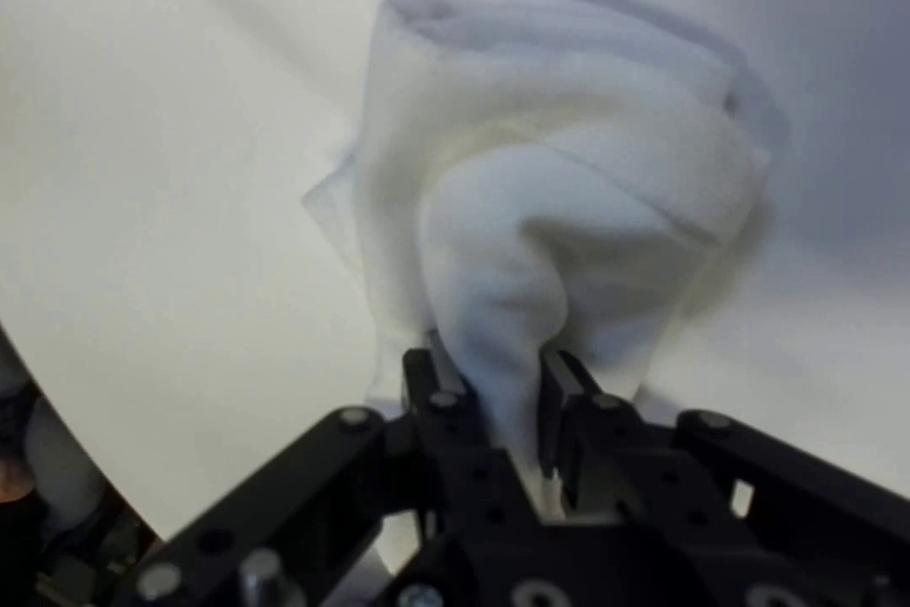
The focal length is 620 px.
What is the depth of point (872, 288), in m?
0.146
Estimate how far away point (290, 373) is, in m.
0.257
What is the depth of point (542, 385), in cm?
14.6
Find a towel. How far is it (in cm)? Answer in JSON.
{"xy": [537, 195], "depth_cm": 14.0}
